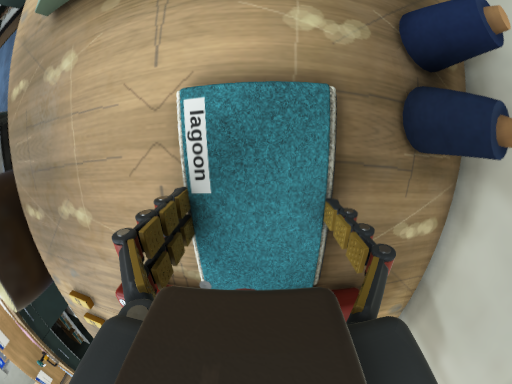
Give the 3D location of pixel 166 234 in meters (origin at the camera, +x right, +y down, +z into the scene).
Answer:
(-0.060, 0.028, 0.126)

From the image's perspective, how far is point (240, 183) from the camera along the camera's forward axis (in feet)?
0.525

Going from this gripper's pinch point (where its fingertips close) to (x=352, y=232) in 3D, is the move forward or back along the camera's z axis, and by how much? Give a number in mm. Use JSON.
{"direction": "back", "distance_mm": 52}

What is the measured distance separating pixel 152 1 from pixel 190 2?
0.045 metres

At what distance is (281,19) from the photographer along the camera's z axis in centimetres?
13.6

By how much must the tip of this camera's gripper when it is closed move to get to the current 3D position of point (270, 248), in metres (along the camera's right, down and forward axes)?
(0.012, 0.033, 0.011)

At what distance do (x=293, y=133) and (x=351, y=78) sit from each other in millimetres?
83

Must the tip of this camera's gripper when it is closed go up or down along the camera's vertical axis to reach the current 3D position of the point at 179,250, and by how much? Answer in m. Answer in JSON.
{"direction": "down", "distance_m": 0.026}

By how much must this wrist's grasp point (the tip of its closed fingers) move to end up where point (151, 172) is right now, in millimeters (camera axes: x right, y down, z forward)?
(-104, -37, 17)

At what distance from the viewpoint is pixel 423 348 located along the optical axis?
177 millimetres

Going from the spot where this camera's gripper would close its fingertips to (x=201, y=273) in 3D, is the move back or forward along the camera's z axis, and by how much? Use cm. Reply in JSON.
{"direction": "forward", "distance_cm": 3.5}

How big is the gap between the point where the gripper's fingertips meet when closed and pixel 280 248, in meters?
0.040

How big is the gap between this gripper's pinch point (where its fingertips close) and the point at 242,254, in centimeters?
4.4

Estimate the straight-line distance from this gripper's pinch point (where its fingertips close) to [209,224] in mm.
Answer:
42

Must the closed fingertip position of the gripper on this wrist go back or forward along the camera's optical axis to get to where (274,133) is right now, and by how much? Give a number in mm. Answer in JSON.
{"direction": "back", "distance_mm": 21}

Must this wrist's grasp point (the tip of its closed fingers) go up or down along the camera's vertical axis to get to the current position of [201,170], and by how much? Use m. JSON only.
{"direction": "up", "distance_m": 0.035}

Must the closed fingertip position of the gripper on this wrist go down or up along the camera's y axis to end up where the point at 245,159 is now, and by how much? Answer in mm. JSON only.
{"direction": "up", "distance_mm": 42}

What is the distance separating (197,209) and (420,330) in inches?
14.81

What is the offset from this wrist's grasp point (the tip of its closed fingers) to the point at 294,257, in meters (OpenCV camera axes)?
(0.035, 0.043, 0.014)

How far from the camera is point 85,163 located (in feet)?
0.598
